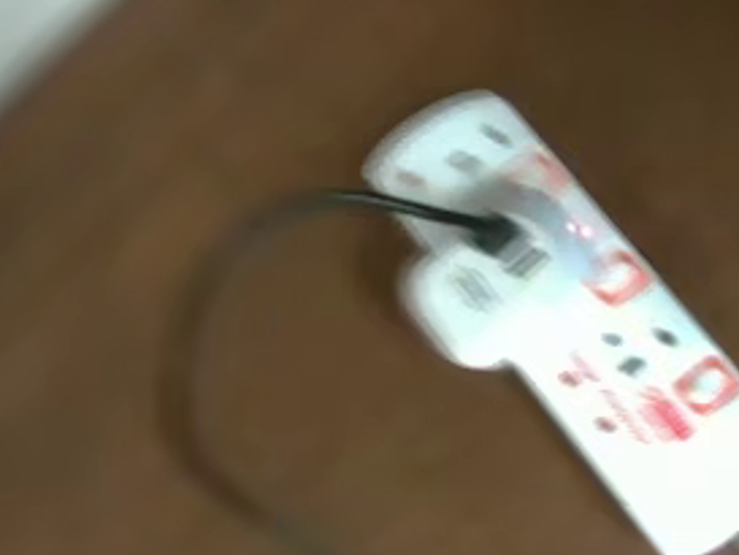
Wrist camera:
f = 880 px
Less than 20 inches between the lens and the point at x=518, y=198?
yes
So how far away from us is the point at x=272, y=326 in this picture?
about 16.6 inches
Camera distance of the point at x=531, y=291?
about 12.9 inches
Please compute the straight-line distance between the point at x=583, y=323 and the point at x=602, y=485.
about 2.8 inches
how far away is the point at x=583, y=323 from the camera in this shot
about 13.6 inches
